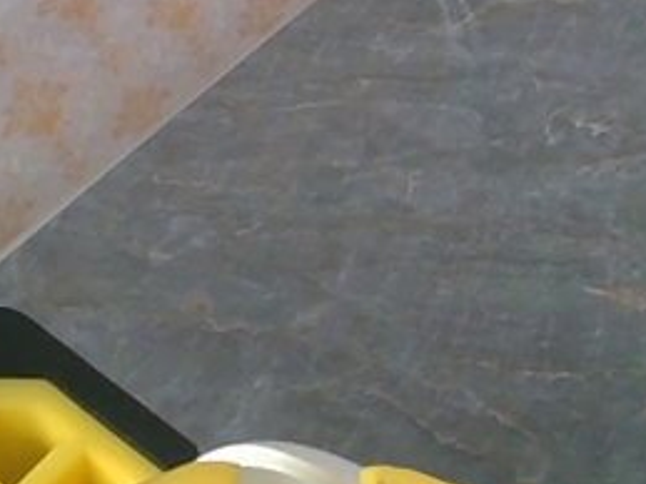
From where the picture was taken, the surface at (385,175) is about 58.7 cm away.
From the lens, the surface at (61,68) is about 74.1 cm away.
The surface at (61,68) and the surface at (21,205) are 11.2 cm apart.
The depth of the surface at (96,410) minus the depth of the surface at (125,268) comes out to -48.4 cm.
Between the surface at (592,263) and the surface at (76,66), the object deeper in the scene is the surface at (76,66).
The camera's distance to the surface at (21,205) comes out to 76.1 cm.
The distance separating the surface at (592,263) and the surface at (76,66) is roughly 44.4 cm.
